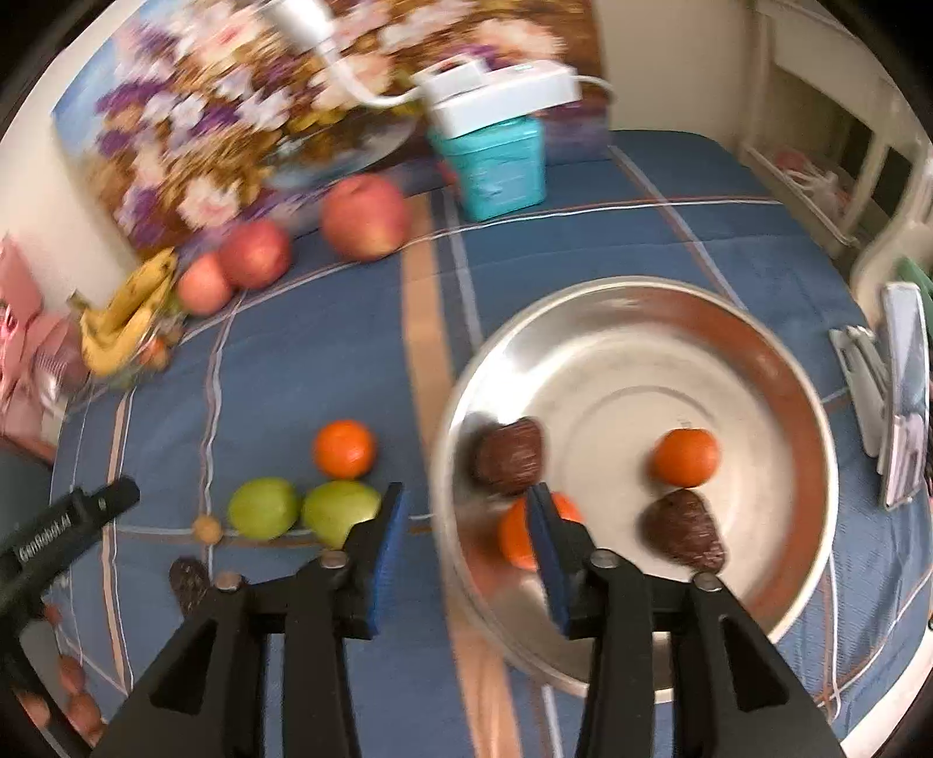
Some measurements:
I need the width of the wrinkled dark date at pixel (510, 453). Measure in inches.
~1.3 in
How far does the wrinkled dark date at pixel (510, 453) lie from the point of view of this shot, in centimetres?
~16.7 cm
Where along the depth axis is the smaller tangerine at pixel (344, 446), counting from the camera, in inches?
~7.5 in
